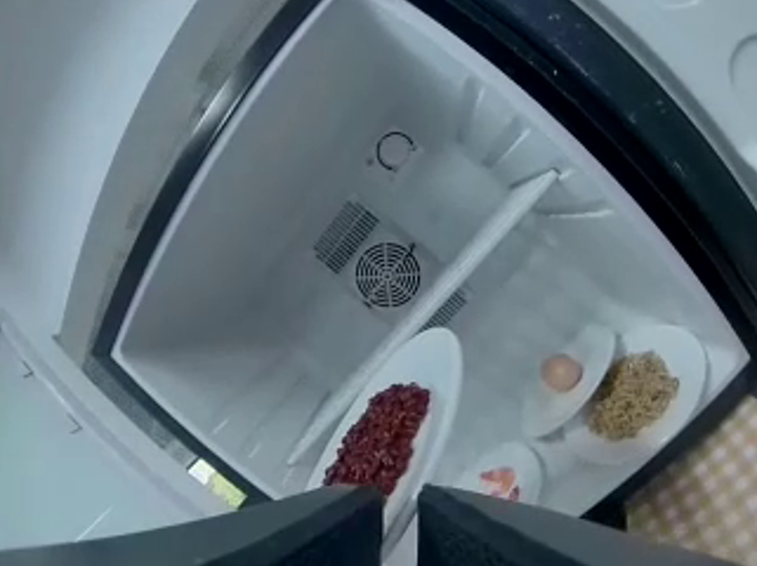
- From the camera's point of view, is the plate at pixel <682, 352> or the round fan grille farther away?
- The round fan grille
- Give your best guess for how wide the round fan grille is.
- 8.0cm
